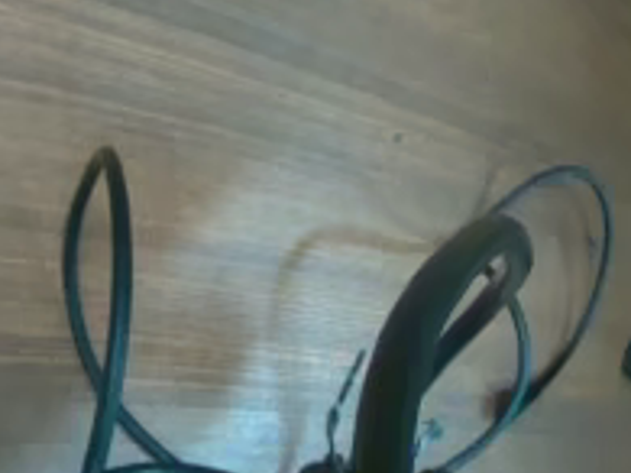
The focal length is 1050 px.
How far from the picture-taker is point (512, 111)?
0.66 metres

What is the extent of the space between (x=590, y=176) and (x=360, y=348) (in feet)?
0.83

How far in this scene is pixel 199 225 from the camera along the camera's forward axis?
483mm

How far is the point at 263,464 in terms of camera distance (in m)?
0.51

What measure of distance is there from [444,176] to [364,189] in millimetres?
69

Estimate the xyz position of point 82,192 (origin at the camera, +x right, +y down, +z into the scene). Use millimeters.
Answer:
(-96, -19, 442)

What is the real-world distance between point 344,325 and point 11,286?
0.18m

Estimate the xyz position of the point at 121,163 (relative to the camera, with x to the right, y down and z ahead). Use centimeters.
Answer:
(-8.2, -3.2, 45.7)

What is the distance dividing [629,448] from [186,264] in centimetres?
40.1

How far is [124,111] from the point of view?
0.46m

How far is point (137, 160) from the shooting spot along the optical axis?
46.2 centimetres

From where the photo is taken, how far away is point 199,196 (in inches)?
19.04

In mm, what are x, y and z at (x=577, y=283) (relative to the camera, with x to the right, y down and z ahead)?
(176, 31, 698)

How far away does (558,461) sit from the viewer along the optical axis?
2.209ft

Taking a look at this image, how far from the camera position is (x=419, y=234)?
58.9 cm

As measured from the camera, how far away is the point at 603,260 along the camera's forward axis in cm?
72.1

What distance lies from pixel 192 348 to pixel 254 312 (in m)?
0.04
